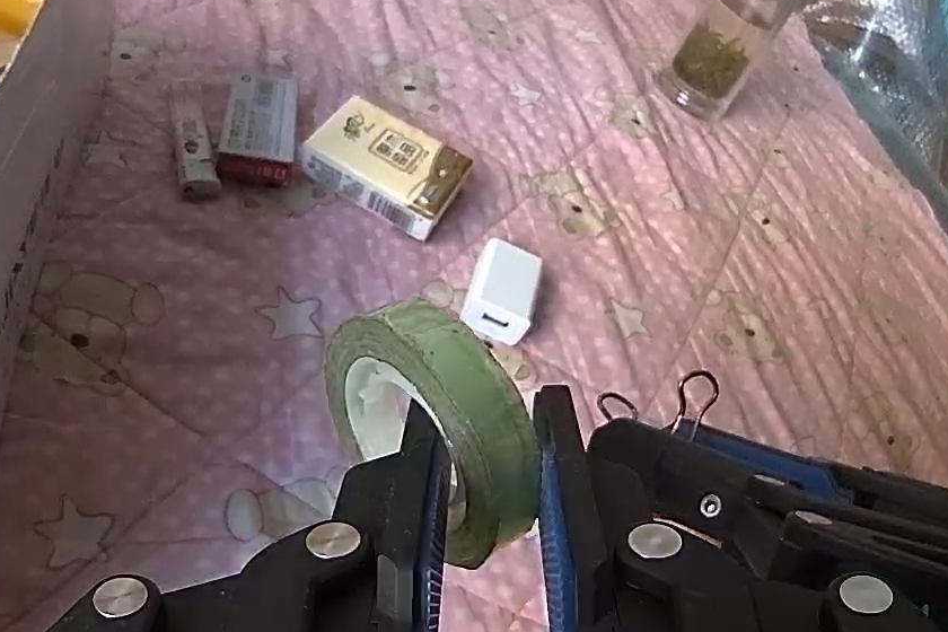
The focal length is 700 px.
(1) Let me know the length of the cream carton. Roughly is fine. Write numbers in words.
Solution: eight centimetres
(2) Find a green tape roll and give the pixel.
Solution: <490, 422>
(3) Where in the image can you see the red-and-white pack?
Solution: <257, 133>
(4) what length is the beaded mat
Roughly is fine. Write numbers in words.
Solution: not visible
